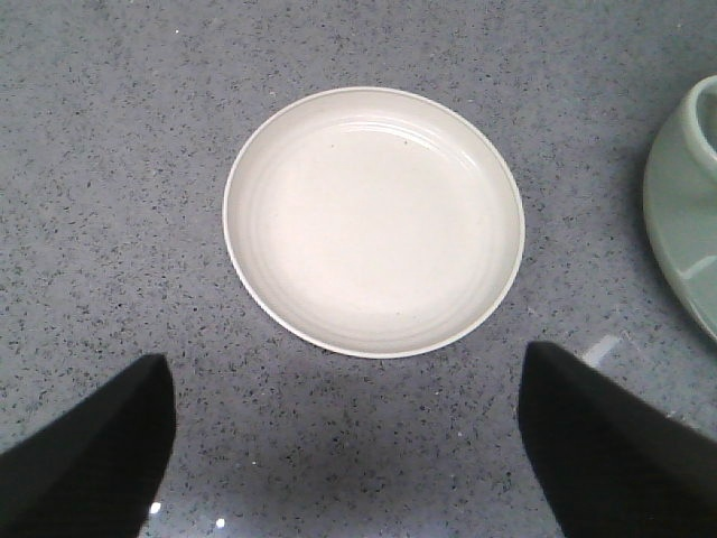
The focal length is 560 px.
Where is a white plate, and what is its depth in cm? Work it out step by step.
Location: (374, 224)
Opposite edges: (223, 222), (523, 222)
Apparent size = 523 − 223 = 300 px
True size ≈ 19.4 cm
Depth = focal length × true size / apparent size = 560 × 19.4 / 300 = 36.2 cm
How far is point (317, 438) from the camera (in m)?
0.33
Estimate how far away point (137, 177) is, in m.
0.39
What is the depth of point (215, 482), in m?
0.32
